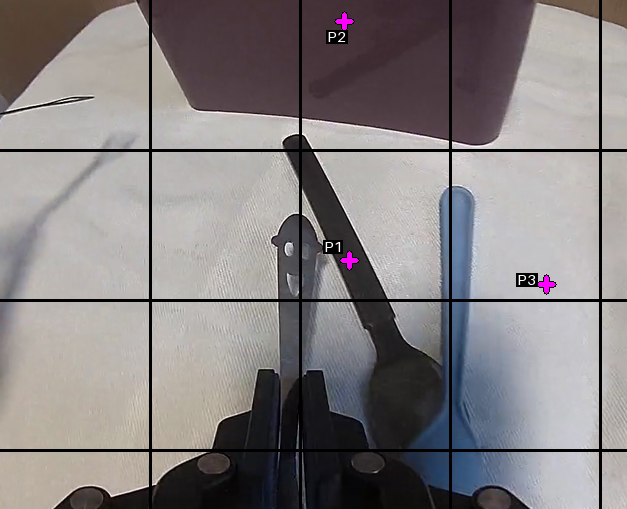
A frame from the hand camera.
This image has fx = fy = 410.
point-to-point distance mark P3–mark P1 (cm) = 7.9
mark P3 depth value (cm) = 14.3
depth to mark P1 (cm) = 15.9
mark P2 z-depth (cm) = 14.8
